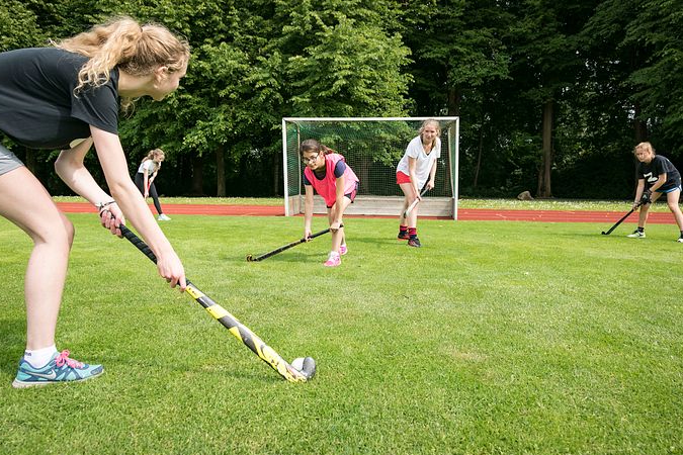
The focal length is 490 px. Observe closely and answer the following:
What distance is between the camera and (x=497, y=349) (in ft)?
9.87

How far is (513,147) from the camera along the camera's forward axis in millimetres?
28640

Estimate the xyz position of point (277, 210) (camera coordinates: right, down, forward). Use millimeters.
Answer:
(-1973, -513, 15187)

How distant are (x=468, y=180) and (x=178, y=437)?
28.1 m

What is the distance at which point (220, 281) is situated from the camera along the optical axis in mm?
4786

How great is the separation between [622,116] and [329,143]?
62.6 ft

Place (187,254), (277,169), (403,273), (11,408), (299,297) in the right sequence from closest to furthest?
(11,408) → (299,297) → (403,273) → (187,254) → (277,169)

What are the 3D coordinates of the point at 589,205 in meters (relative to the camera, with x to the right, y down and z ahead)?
(9.02, -0.79, 17.99)

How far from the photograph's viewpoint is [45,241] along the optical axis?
2394 mm

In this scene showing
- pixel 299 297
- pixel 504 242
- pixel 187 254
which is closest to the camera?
pixel 299 297

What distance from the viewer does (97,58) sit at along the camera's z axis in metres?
2.20

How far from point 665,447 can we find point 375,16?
75.3ft

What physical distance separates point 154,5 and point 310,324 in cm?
2333

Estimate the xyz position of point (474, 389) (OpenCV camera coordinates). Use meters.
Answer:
(0.66, 0.81, 2.45)

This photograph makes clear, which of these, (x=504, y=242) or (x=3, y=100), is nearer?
(x=3, y=100)

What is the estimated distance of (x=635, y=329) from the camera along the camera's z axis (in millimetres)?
3452

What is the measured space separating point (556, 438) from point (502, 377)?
22.8 inches

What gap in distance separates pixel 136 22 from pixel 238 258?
4059 millimetres

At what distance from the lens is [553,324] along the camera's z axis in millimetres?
3557

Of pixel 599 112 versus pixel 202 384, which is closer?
pixel 202 384

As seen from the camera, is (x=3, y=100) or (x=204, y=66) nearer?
(x=3, y=100)

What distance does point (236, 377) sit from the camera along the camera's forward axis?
2.56 meters

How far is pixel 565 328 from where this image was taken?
3465 millimetres
